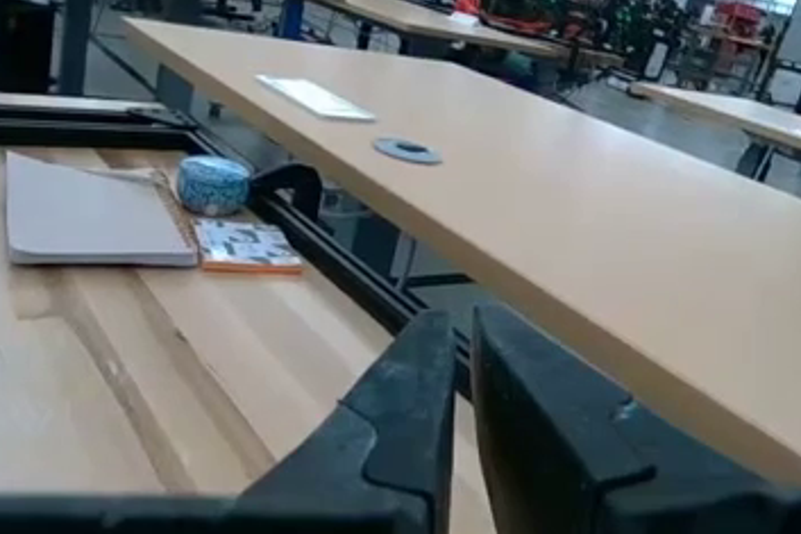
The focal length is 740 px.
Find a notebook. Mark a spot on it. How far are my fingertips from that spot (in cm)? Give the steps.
Where the fingertips would meet: at (457, 355), depth: about 10.9 cm
Notebook: at (87, 217), depth: about 55.4 cm
Ahead = object depth - fingertip depth = 55.4 - 10.9 = 44.5 cm
Right of the fingertips: about -23.6 cm
Down from the fingertips: about -2.8 cm
Distance = sqrt(ahead^2 + right^2 + down^2) = sqrt(44.5^2 + (-23.6)^2 + (-2.8)^2) = 50.4 cm
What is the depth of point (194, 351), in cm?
44.1
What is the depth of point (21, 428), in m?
0.347
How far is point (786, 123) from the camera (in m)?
2.370
